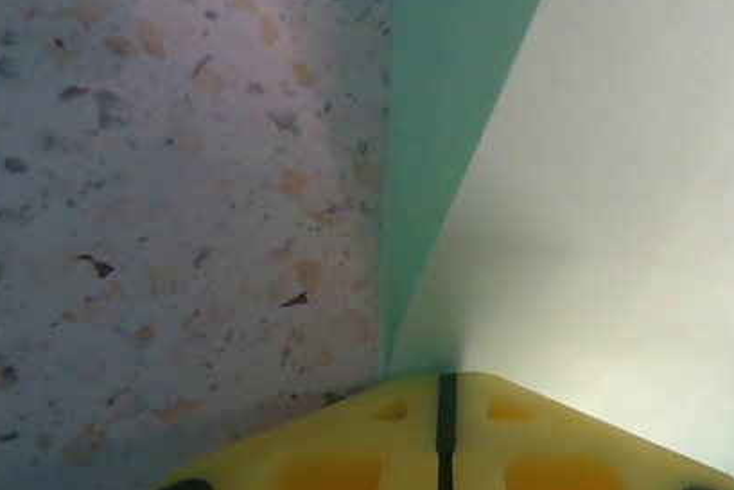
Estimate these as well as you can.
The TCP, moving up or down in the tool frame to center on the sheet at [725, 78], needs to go 3.2 centimetres up.
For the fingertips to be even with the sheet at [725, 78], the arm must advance 3.9 centimetres.
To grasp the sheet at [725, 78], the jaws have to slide right.
